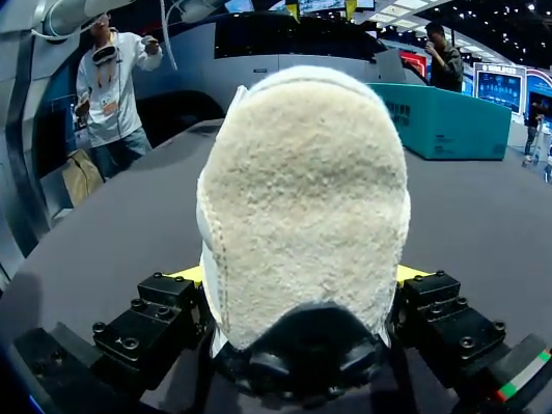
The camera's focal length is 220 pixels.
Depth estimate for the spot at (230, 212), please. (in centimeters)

5.5 cm

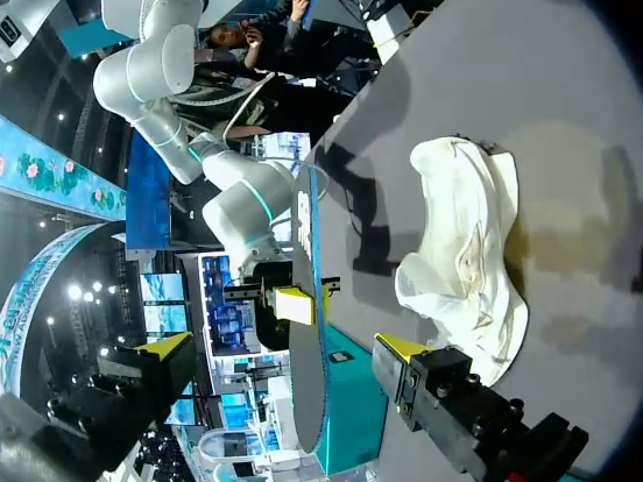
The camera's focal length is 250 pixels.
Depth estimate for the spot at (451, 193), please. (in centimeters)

20.6 cm

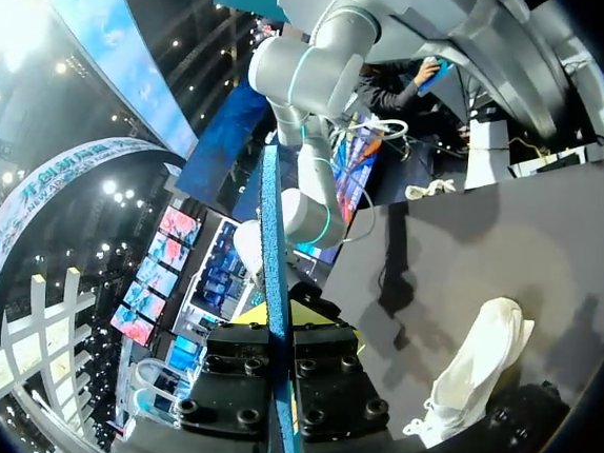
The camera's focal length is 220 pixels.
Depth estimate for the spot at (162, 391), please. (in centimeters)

350.5 cm

